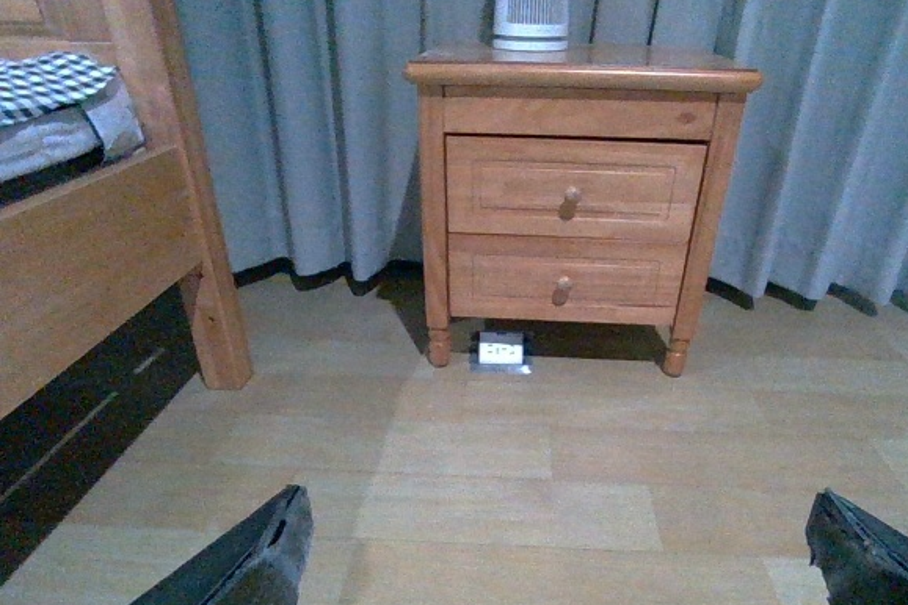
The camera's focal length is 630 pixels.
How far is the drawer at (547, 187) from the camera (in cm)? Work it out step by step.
True size: about 36.3 cm
Endpoints: (447, 183), (697, 194)
Size in pixels = sqrt((697 - 447)^2 + (194 - 183)^2) = 250 px
Distance = focal length * true size / size in pixels = 630 * 36.3 / 250 = 91.5 cm
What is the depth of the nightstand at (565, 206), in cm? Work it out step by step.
True size: about 43.5 cm
Endpoints: (422, 201), (719, 213)
Size in pixels = sqrt((719 - 422)^2 + (213 - 201)^2) = 297 px
Distance = focal length * true size / size in pixels = 630 * 43.5 / 297 = 92.3 cm
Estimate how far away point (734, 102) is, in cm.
83.4
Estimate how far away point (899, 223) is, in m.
1.17
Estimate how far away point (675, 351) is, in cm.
105.4
